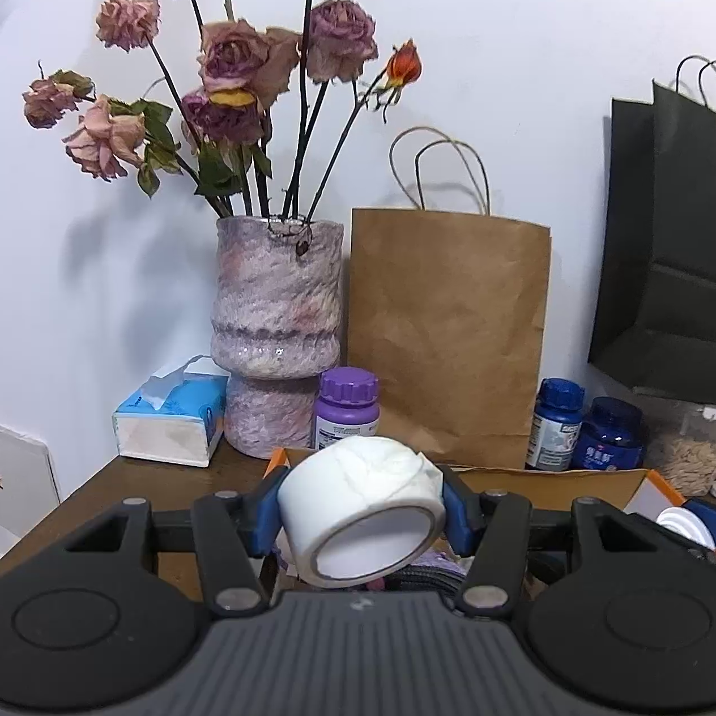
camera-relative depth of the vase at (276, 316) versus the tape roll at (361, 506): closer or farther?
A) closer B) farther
B

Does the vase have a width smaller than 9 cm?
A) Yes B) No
B

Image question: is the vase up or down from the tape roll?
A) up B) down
A

